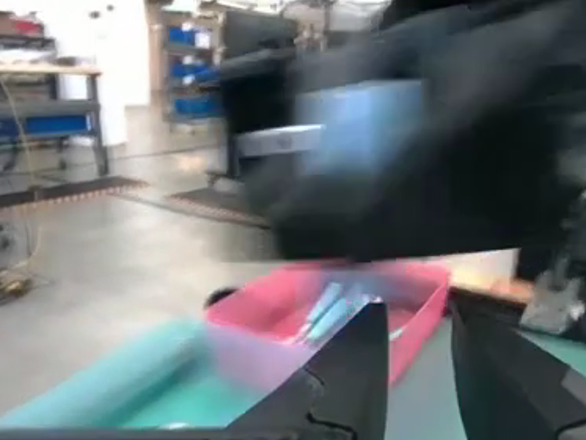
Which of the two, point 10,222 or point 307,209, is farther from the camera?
point 10,222

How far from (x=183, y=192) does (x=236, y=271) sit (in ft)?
5.608

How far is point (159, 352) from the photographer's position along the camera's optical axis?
487 millimetres

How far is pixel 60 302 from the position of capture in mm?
2637

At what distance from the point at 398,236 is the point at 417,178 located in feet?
0.044

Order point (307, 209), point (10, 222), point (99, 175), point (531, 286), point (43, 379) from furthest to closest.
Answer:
1. point (99, 175)
2. point (10, 222)
3. point (43, 379)
4. point (531, 286)
5. point (307, 209)

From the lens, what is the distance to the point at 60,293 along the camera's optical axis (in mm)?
2733

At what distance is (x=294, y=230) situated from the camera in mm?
103

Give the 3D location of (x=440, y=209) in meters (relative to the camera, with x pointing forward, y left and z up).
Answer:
(0.111, -0.033, 0.002)

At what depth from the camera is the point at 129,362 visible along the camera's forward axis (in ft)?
1.514

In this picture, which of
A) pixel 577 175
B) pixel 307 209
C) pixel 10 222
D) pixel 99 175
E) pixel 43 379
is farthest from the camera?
pixel 99 175

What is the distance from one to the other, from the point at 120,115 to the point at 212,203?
7.247ft

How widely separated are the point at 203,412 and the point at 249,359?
5.9 cm

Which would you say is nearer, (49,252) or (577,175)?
(577,175)

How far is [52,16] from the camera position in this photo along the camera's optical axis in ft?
17.646

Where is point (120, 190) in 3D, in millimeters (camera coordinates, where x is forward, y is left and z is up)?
(4617, 1439, 242)

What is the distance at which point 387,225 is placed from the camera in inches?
4.05

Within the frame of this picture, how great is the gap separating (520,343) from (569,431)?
0.089 ft

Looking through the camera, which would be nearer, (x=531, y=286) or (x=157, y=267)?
(x=531, y=286)

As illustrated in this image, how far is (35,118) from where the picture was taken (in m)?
4.272

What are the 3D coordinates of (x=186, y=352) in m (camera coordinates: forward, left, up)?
(0.506, 0.100, -0.128)

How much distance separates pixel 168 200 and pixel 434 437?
13.445ft

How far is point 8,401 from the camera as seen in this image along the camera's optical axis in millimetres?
1906
